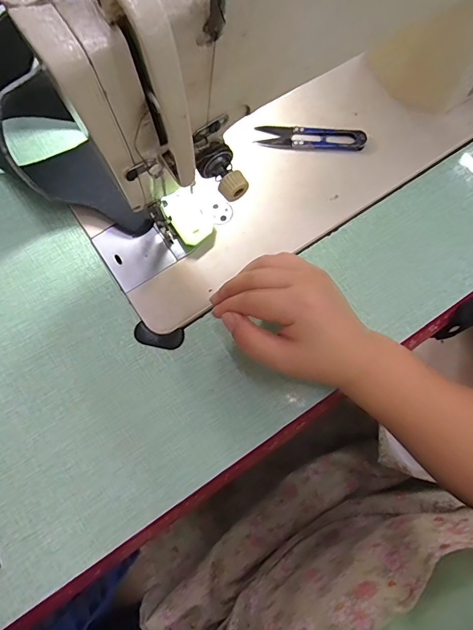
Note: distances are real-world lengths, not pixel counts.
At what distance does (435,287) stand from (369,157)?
140mm

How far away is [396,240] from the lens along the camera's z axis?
373mm

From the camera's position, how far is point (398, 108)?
0.394 meters

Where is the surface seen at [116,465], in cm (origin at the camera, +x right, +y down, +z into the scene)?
(-9.8, 12.2, 33.2)

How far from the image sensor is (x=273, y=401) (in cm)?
34.3

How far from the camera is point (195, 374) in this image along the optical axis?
34.9 cm

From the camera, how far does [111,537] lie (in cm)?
32.2

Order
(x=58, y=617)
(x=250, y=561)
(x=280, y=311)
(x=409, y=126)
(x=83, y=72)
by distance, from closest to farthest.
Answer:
1. (x=83, y=72)
2. (x=280, y=311)
3. (x=409, y=126)
4. (x=250, y=561)
5. (x=58, y=617)

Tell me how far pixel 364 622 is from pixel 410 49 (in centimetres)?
42.7

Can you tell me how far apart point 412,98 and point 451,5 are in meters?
0.088

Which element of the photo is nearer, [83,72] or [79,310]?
[83,72]

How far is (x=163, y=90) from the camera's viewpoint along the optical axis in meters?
0.152

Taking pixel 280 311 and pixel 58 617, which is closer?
pixel 280 311

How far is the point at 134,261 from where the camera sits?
0.368 meters

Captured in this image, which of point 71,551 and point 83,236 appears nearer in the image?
point 71,551

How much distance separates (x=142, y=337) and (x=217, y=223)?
12.4 cm

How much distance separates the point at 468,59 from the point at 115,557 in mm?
513

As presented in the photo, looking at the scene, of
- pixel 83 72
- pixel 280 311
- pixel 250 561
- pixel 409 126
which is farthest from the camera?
pixel 250 561

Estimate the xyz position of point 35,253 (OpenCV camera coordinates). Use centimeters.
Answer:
(-18.4, -5.6, 37.4)

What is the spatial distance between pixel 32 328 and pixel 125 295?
86 mm

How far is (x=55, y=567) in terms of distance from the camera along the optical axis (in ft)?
1.034

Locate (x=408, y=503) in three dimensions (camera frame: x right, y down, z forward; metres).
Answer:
(0.188, 0.206, 0.445)

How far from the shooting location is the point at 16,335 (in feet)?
1.166
